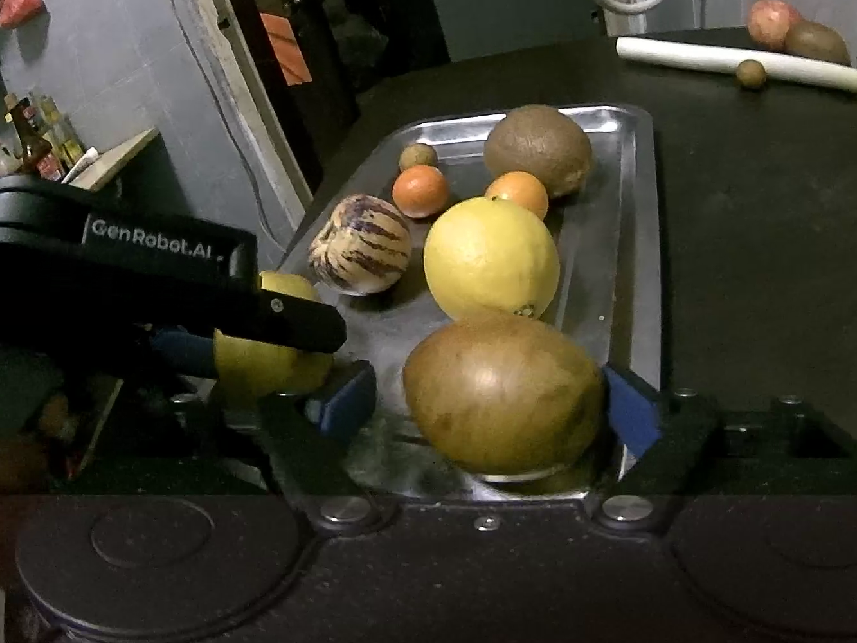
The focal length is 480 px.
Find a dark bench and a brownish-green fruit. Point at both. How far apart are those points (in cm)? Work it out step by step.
Dark bench: at (803, 229), depth: about 21.6 cm
Brownish-green fruit: at (505, 397), depth: about 11.4 cm
Difference across the image: about 17.0 cm
Depth difference = 21.6 - 11.4 = 10.2 cm
Distance = sqrt(difference across the image^2 + depth difference^2) = sqrt(17.0^2 + 10.2^2) = 19.8 cm
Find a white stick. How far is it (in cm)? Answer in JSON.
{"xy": [710, 58], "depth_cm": 37.3}
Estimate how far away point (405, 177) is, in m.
0.288
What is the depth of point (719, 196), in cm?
25.2
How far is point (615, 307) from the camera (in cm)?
20.8
